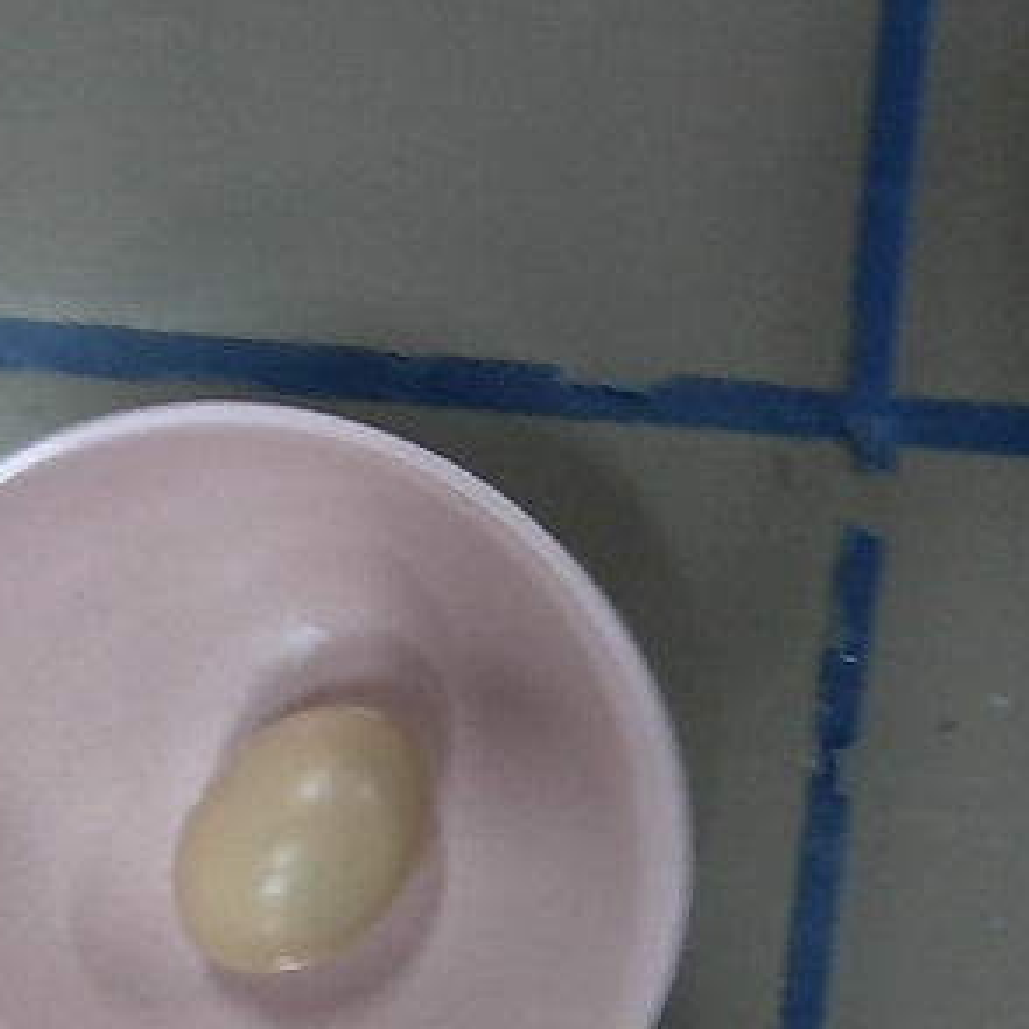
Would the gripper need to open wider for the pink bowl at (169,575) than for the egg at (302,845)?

Yes

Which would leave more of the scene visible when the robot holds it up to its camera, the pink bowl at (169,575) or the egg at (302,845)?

The egg

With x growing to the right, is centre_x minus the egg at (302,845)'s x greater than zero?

Yes

